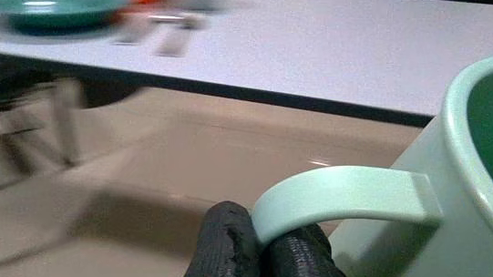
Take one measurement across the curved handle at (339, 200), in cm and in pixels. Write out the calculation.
Real size ≈ 3.6 cm
Edges: (251, 212), (432, 188)
Size in the image = √((432 − 251)² + (212 − 188)²) = 183 px
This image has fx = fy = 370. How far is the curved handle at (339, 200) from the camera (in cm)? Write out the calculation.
Distance = focal length × real size / size in the image = 370 × 3.6 / 183 = 7.3 cm
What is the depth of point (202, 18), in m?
0.56
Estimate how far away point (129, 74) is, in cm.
39.7
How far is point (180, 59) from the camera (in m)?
0.42
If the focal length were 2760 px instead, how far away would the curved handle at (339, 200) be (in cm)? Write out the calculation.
Distance = focal length × real size / size in the image = 2760 × 3.6 / 183 = 54.3 cm
